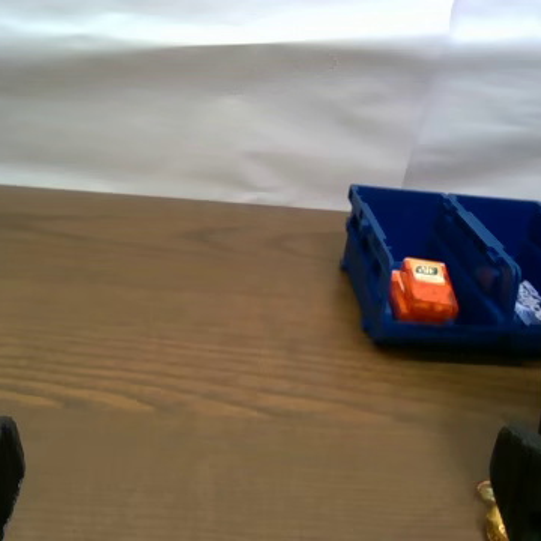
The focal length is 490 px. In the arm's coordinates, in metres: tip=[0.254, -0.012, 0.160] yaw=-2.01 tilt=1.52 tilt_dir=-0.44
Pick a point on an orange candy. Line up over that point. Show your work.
Orange candy: pixel (424, 290)
Where the gripper would land: below the picture
Error right in the picture ≈ 0.137 m
Error up in the picture ≈ 0.275 m
Picture right, in the arm's axes = (cos(yaw), sin(yaw)) = (cos(-2.01), sin(-2.01)) = (-0.425, -0.905)
Picture up, in the arm's axes = (-sin(yaw), cos(yaw)) = (0.905, -0.425)
Move = error right × picture right + error up × picture up = 0.137 × (-0.425, -0.905) + 0.275 × (0.905, -0.425) = (0.191, -0.241) m
Goal = tip + move = (0.254, -0.012) + (0.191, -0.241) = (0.445, -0.253) m
Distance to move = √(0.191² + (-0.241)²) = 0.308 m
Lined up before the move (within 0.02 m)? 0.308 ≥ 0.02, so no
